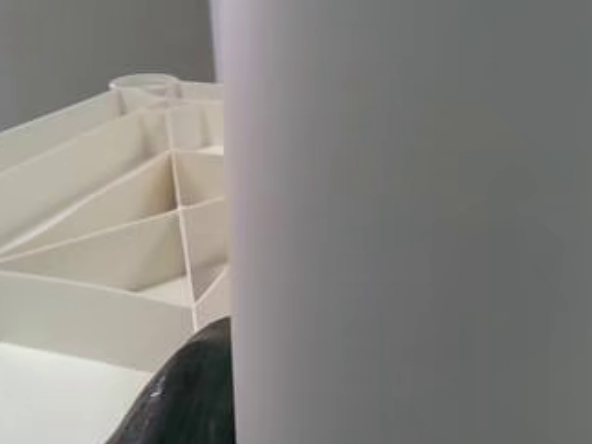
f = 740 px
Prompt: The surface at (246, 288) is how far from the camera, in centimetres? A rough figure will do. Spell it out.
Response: Six centimetres

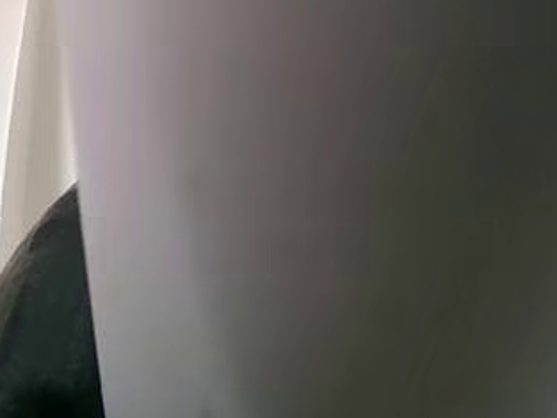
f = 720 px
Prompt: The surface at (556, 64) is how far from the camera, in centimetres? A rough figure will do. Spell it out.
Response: Five centimetres

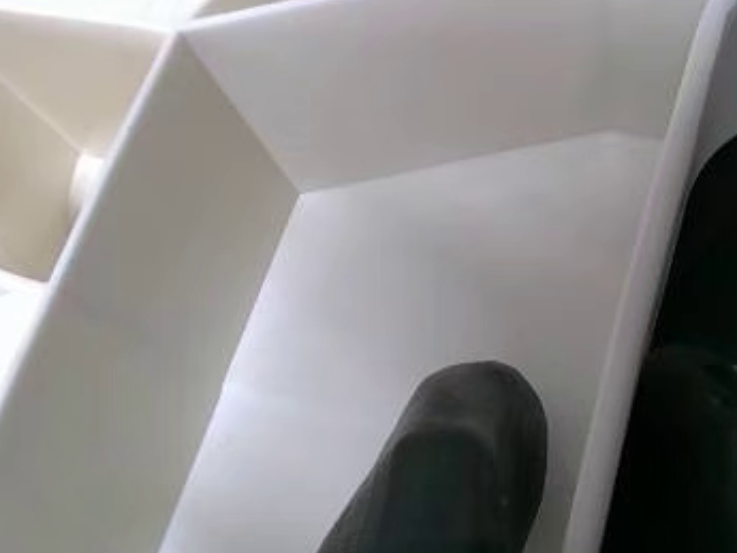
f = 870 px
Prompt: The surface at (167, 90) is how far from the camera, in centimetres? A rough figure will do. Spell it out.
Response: Twelve centimetres

